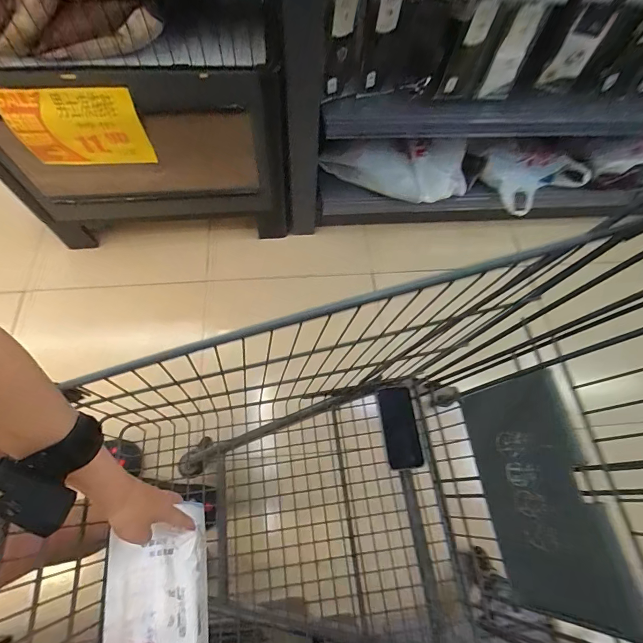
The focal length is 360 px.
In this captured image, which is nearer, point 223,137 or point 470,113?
point 223,137

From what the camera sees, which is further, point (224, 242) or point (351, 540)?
point (224, 242)

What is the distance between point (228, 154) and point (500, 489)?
3.305ft

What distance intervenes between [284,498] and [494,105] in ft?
3.95

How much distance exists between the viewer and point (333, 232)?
1.35 meters

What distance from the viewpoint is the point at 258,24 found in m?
0.77

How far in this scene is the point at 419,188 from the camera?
126.3cm

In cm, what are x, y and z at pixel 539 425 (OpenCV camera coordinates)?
(26.9, 12.8, 43.7)

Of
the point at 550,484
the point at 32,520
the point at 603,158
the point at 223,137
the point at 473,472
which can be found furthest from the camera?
the point at 603,158

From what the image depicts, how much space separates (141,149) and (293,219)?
0.53 m

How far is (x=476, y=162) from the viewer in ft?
4.26

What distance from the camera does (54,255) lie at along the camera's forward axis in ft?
3.90

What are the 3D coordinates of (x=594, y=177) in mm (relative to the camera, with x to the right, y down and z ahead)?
(986, -519, 1282)

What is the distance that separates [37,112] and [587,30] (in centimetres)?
138.6

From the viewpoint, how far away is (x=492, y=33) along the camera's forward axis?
92.8cm

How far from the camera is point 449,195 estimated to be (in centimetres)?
126.7

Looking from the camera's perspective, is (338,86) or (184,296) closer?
(338,86)

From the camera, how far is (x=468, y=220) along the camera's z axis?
1.42 meters

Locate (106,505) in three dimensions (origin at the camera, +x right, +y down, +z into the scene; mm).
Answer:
(-215, 184, 355)

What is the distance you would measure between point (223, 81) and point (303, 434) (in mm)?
813

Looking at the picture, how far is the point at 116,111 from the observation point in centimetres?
82.1

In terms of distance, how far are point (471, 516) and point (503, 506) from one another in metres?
0.08

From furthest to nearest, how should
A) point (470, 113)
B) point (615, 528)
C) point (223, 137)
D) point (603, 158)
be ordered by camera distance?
1. point (603, 158)
2. point (470, 113)
3. point (223, 137)
4. point (615, 528)
